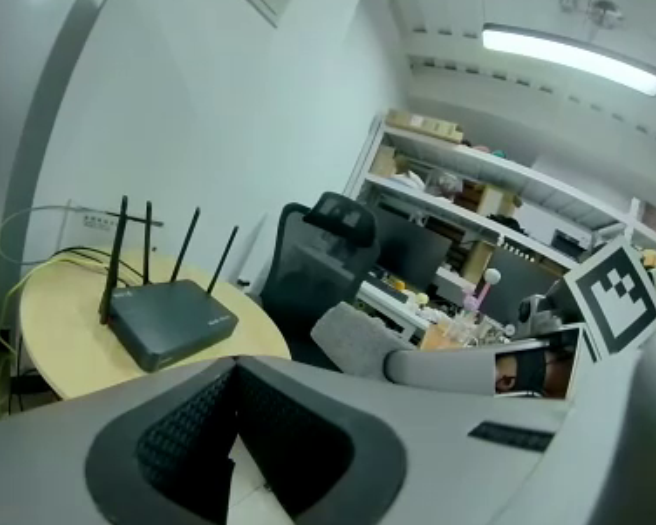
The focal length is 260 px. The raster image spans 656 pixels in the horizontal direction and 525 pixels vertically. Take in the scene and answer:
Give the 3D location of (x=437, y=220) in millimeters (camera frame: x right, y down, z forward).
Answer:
(1092, -388, 2673)

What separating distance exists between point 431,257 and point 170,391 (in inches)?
75.21

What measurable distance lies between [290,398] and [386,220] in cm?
201.1

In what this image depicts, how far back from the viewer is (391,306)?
1.53 m

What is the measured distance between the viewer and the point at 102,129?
438mm

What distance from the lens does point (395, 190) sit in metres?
2.31

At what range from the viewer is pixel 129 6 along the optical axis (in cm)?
32.6

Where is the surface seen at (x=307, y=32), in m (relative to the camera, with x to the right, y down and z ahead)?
(-0.015, -0.928, 0.852)

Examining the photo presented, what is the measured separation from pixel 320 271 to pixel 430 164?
204.5 centimetres

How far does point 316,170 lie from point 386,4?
5.089 ft

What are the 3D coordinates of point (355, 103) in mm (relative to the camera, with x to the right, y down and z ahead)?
(262, -1164, 1815)

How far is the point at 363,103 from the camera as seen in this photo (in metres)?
1.94

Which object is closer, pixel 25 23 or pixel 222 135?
pixel 25 23

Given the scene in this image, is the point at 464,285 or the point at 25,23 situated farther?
the point at 464,285

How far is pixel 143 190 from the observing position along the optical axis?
0.63 m

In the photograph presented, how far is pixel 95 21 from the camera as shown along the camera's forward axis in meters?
0.28

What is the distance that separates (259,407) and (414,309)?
1.68 m

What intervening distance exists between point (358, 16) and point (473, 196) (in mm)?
1776

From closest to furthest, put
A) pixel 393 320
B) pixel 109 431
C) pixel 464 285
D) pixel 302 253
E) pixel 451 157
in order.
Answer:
pixel 109 431 < pixel 302 253 < pixel 393 320 < pixel 464 285 < pixel 451 157

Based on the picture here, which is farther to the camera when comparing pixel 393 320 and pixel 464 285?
pixel 464 285

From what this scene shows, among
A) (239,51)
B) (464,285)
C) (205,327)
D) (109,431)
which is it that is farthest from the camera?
(464,285)

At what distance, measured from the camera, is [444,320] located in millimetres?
1596

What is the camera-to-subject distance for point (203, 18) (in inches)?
19.61
